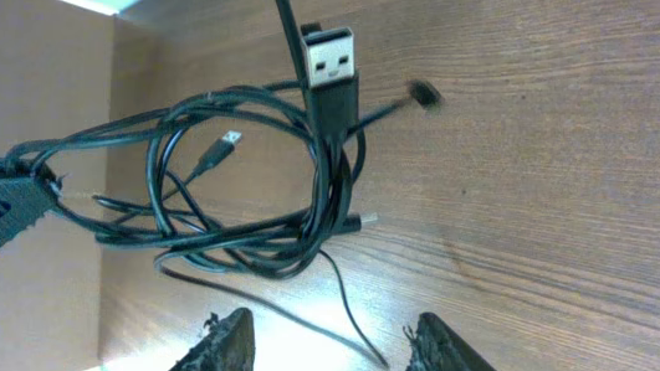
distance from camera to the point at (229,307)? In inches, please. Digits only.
23.4
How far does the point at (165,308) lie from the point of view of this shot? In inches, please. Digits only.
28.6
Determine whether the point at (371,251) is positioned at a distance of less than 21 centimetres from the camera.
No
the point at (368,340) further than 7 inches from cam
Yes
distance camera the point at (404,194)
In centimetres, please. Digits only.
39.7
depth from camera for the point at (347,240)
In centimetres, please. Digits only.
44.4
